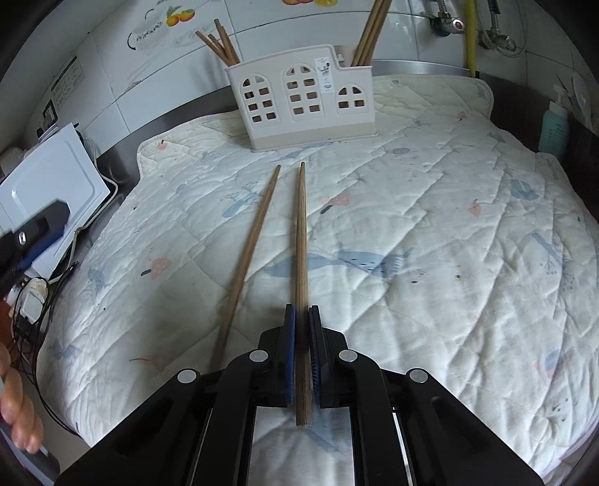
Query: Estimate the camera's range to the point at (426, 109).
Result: 31.8 centimeters.
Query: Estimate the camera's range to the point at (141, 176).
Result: 42.9 centimeters.
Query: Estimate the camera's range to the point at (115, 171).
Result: 45.6 centimeters.
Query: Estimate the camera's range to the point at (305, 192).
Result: 21.1 centimeters.
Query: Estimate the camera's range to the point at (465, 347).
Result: 9.4 centimeters.
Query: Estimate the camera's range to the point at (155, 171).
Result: 41.3 centimeters.
